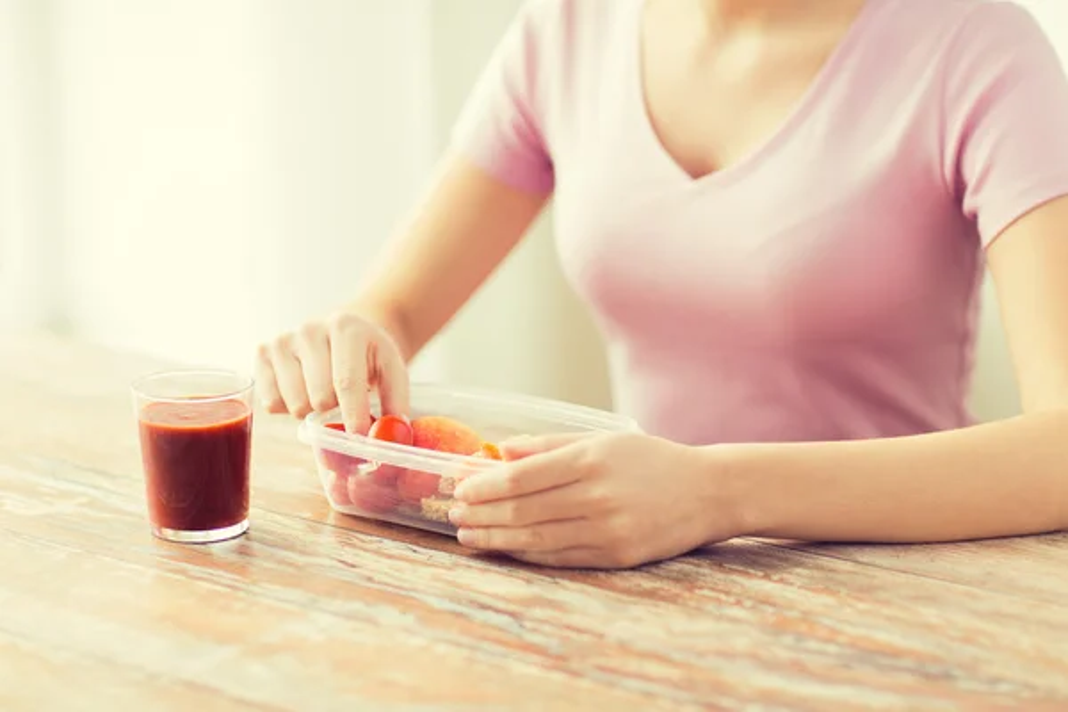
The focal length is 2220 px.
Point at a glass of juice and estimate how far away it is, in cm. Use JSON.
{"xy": [196, 453], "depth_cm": 124.8}
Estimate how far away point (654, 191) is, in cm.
152.1
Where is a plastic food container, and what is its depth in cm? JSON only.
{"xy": [428, 469], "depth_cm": 124.6}
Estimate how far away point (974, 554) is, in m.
1.247
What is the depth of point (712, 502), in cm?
123.8
